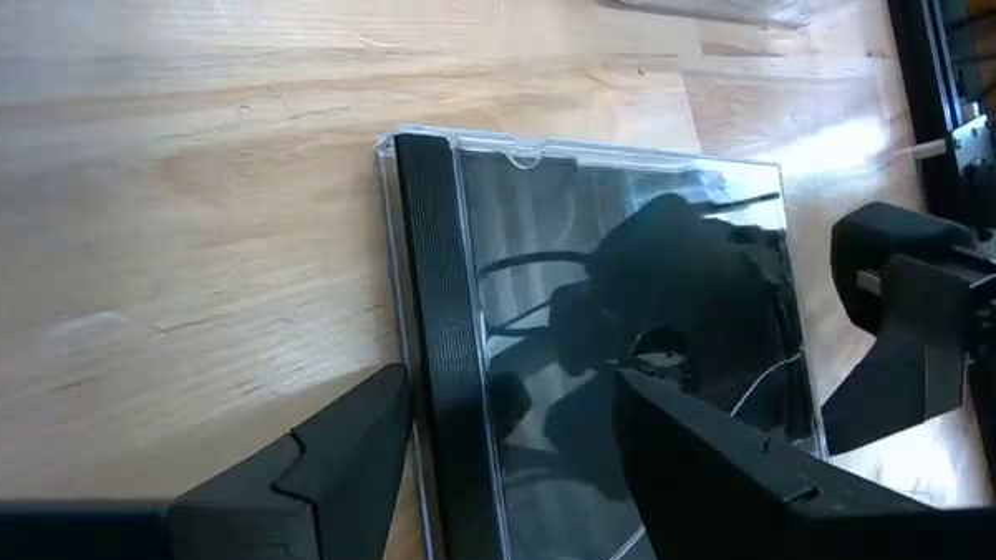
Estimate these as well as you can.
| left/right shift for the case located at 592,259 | right 21 millimeters |
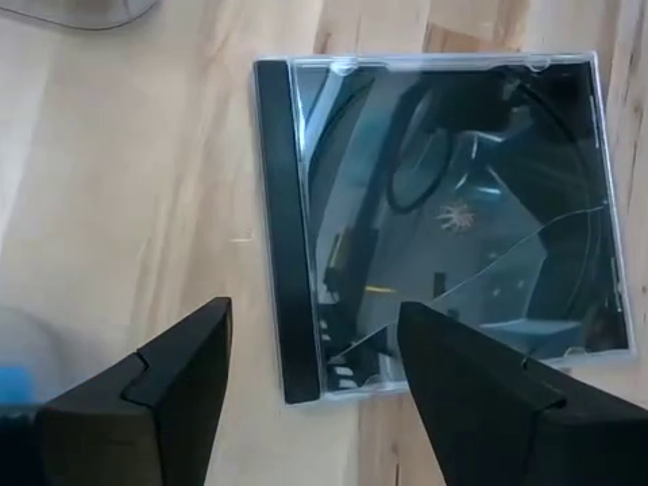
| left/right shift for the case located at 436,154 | right 49 millimeters |
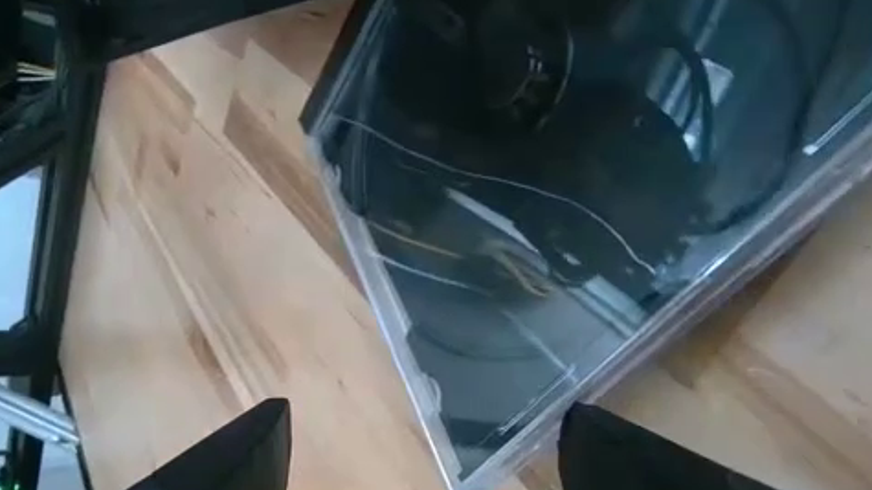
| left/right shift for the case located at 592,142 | right 38 millimeters |
